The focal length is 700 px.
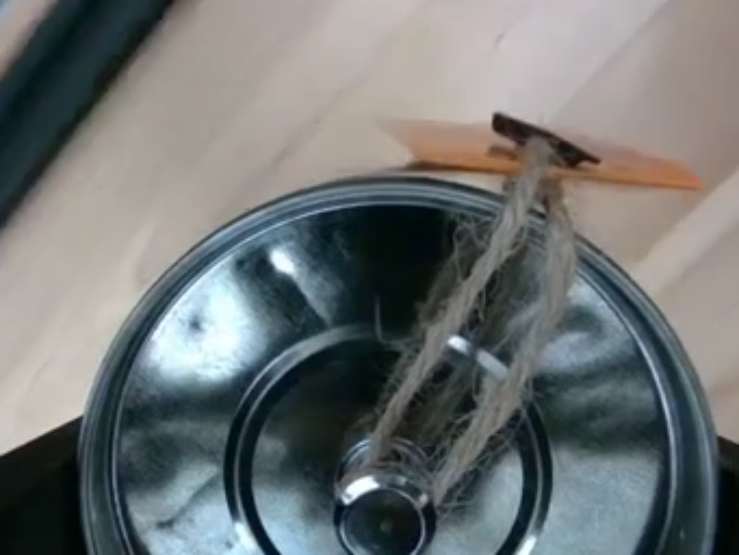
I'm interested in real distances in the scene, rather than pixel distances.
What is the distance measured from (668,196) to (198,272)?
16.0 centimetres

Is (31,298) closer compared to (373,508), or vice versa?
(373,508)

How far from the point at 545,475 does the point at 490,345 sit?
0.018 m

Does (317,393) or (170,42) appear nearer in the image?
(317,393)

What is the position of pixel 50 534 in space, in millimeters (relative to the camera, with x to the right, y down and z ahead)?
(-36, 29, 74)

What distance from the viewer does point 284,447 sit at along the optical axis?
8.8 cm

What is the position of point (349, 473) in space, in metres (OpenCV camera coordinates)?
(-0.002, 0.023, 0.083)

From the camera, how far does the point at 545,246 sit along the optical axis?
0.085 meters

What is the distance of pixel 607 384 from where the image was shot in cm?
8.8

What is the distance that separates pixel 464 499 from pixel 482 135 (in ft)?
0.437

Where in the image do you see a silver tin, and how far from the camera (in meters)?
(399, 447), 0.084 meters

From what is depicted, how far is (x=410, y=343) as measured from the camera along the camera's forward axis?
8.7 centimetres

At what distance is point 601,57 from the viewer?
19.8 centimetres

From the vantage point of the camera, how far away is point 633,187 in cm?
20.5

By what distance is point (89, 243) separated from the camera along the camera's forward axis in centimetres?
20.7

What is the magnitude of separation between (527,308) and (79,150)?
16.1cm

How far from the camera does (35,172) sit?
19.8cm
